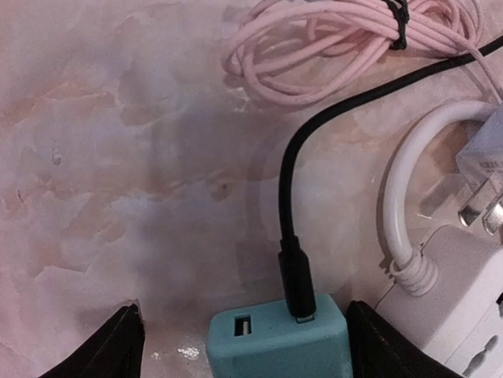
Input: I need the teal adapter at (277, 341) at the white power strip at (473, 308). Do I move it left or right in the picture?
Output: Right
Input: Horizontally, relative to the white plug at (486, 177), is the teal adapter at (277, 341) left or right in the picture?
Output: Left
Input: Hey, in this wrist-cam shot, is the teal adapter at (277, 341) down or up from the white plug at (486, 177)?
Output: Down
